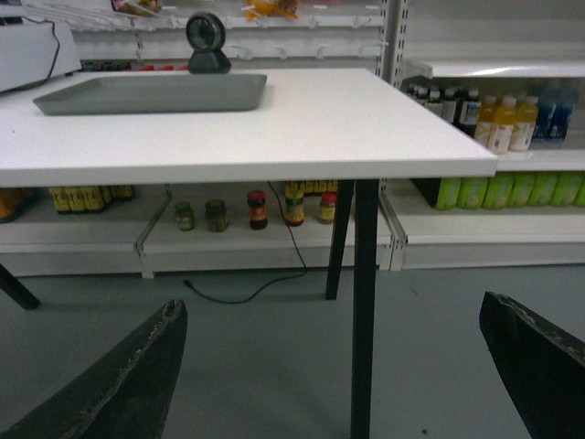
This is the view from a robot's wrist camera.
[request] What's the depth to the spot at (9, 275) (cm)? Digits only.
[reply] 113.7
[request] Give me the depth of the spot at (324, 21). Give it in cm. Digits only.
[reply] 130.1
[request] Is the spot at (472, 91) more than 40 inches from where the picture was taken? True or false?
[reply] true
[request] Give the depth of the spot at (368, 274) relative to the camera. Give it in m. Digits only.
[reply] 0.671
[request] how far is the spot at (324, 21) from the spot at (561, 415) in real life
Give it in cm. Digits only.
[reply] 144.7
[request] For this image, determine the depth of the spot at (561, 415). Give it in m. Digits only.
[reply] 0.074
